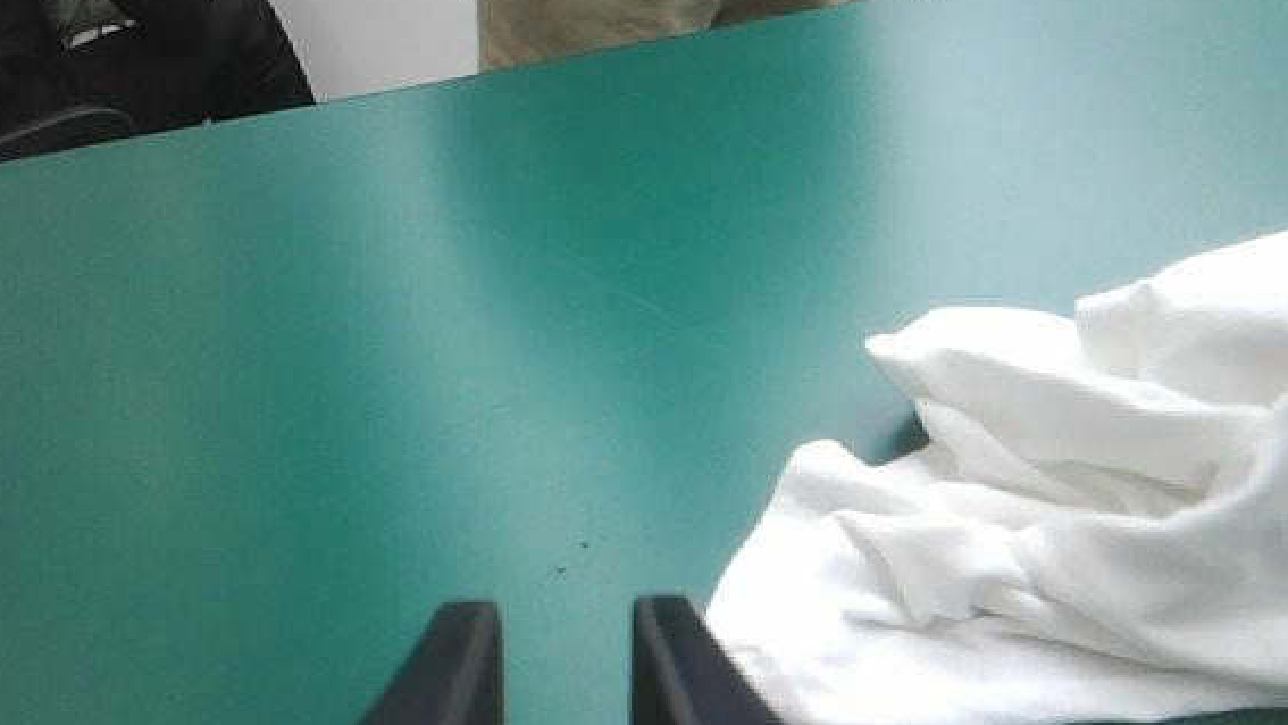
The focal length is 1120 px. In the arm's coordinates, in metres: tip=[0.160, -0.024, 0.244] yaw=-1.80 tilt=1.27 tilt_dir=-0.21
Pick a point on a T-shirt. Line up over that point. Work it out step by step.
T-shirt: at (1021, 510)
Going straight down, the gripper lands: below the image
Error right in the image ~ 0.129 m
Error up in the image ~ 0.174 m
Image right, in the arm's axes = (cos(yaw), sin(yaw)) = (cos(-1.80), sin(-1.80)) = (-0.227, -0.974)
Image up, in the arm's axes = (-sin(yaw), cos(yaw)) = (0.974, -0.227)
Move = error right * image right + error up * image up = 0.129 * (-0.227, -0.974) + 0.174 * (0.974, -0.227) = (0.140, -0.165) m
New position = tip + move = (0.160, -0.024) + (0.140, -0.165) = (0.300, -0.189) m
Length of the move = sqrt(0.140**2 + (-0.165)**2) = 0.216 m
Lined up before the move (within 0.02 m)? 0.216 >= 0.02, so no
